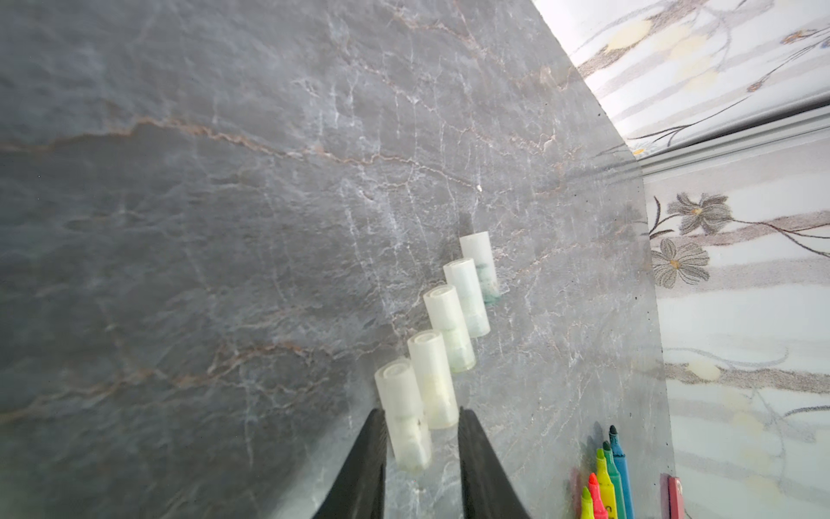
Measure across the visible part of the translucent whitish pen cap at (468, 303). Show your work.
Real size ≈ 3.7 cm
Endpoints: (457, 260), (477, 337)
Size in pixels = √((477 - 457)² + (337 - 260)²) = 80 px
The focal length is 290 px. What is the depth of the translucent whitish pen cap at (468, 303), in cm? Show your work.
Depth = focal length · real size / size in pixels = 290 · 3.7 / 80 = 13.4 cm
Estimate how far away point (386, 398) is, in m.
0.111
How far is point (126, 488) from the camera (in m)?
0.066
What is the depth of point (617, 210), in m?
0.418
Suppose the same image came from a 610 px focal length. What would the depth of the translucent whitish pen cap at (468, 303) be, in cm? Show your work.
Depth = focal length · real size / size in pixels = 610 · 3.7 / 80 = 28.2 cm
